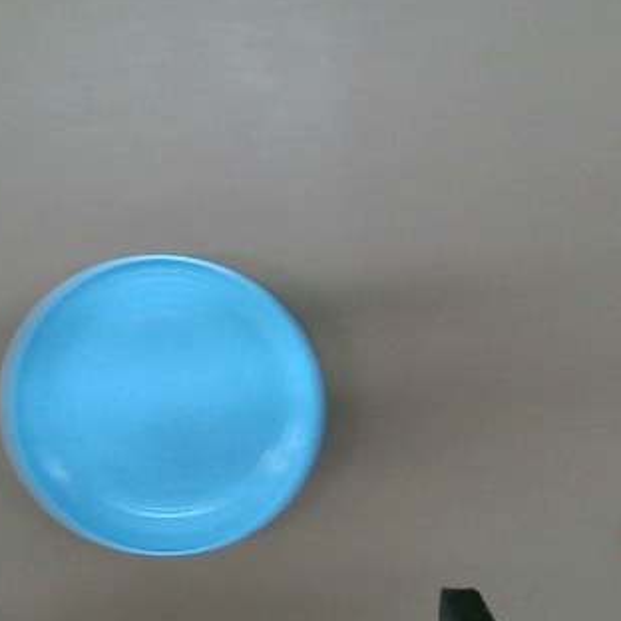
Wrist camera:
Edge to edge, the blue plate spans 7.9 inches.
